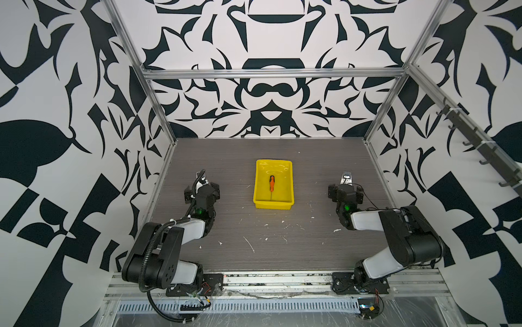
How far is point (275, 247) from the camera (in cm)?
84.6
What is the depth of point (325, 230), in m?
0.889
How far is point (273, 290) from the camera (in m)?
0.743
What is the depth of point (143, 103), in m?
1.002
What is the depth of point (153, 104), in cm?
105.8
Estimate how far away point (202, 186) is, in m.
0.742
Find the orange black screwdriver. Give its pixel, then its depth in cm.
(272, 179), 102.7 cm
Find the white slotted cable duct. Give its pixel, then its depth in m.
(137, 308), 0.710 m
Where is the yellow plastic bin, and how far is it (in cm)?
(281, 197), 99.0 cm
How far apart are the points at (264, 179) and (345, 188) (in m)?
0.420
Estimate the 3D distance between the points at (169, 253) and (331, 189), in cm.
68.2
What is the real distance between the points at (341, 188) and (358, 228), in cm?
14.6
